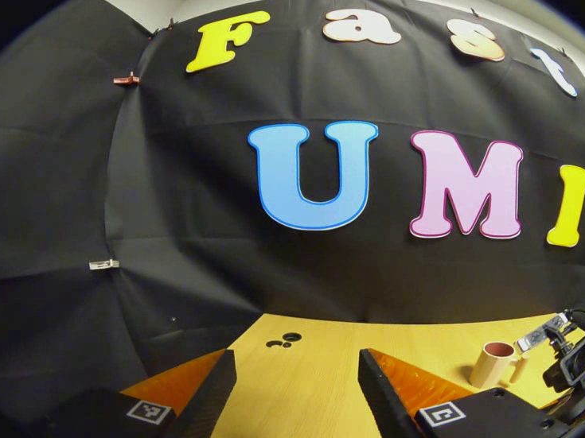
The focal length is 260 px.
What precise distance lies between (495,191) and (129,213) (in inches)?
42.39

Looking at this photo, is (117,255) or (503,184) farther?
(117,255)

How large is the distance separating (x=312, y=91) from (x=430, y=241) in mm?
563

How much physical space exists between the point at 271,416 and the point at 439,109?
2.924 feet

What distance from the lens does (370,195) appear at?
0.62m

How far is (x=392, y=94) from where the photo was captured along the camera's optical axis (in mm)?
578

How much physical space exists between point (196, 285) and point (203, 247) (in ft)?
0.45

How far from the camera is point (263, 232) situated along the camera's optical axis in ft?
2.28

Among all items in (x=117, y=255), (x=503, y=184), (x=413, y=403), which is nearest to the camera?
(x=413, y=403)

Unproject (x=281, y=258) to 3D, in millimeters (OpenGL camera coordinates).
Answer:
(-31, -125, -698)

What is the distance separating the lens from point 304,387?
1.326ft

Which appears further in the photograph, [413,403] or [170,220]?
[170,220]

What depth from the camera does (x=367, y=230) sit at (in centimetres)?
63.9

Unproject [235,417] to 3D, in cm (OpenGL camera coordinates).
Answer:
(-10.5, -38.3, -30.1)

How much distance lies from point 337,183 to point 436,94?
421 millimetres

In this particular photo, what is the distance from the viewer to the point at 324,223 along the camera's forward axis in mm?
654

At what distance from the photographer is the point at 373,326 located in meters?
0.67

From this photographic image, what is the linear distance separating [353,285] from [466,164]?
0.50 metres

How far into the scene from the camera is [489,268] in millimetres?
573

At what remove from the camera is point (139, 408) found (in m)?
0.06

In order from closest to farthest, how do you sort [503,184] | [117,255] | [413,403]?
[413,403]
[503,184]
[117,255]

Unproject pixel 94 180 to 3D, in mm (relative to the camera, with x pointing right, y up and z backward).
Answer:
(-623, 154, -617)

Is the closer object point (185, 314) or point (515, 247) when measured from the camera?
point (515, 247)
